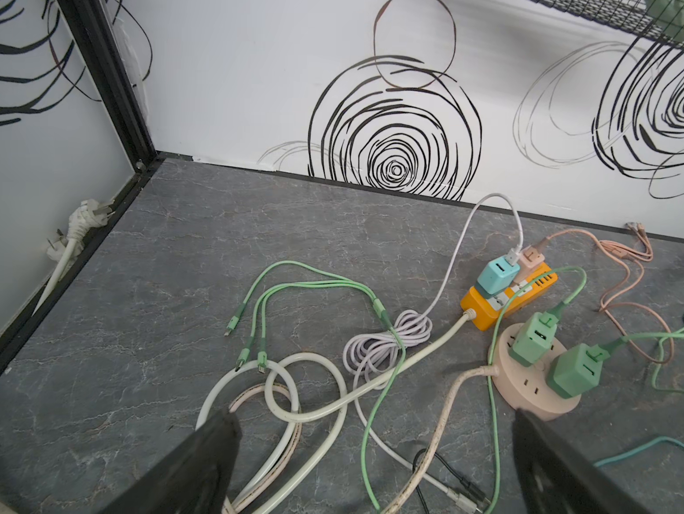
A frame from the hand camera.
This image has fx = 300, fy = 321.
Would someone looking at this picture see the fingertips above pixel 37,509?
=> yes
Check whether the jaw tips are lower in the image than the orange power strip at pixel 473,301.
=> yes
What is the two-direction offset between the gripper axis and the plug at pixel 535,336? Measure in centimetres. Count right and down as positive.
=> +17.4, +12.7
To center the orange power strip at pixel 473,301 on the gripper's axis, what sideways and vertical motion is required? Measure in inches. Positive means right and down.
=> +5.3, +5.5
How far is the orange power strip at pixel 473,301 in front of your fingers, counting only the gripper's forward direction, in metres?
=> 0.261
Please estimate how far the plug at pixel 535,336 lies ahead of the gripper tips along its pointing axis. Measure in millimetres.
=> 182
